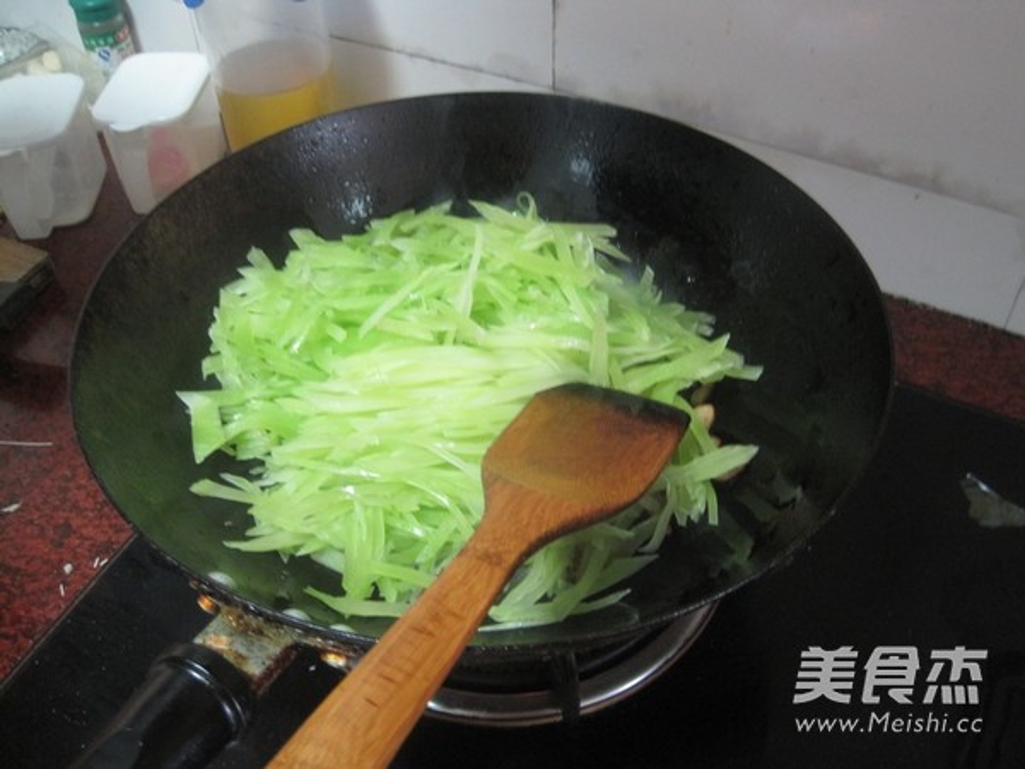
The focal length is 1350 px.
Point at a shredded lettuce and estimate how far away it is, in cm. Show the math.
Position in the image: (436, 390)
Edge pixels: (190, 410), (759, 369)
Span in pixels = √((759 − 190)² + (410 − 369)²) = 570 px
Real span ≈ 24.1 cm
Depth = focal length × real span / span in pixels = 1350 × 24.1 / 570 = 57.1 cm
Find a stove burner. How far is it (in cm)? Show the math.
Position in the image: (571, 682)
Edge pixels: (431, 716), (714, 610)
Span in pixels = √((714 − 431)² + (716 − 610)²) = 302 px
Real span ≈ 11.6 cm
Depth = focal length × real span / span in pixels = 1350 × 11.6 / 302 = 51.9 cm
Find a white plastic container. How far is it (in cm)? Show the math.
Position in the image: (159, 123)
Edge pixels: (147, 212), (168, 53)
Span in pixels = √((168 − 147)² + (212 − 53)²) = 160 px
Real span ≈ 8.5 cm
Depth = focal length × real span / span in pixels = 1350 × 8.5 / 160 = 71.7 cm
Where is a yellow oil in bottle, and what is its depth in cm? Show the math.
Position in the image: (274, 89)
Edge pixels: (221, 106), (333, 72)
Span in pixels = √((333 − 221)² + (106 − 72)²) = 117 px
Real span ≈ 6.2 cm
Depth = focal length × real span / span in pixels = 1350 × 6.2 / 117 = 71.5 cm
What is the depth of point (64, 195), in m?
0.735
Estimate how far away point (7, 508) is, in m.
0.596
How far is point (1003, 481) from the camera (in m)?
0.581
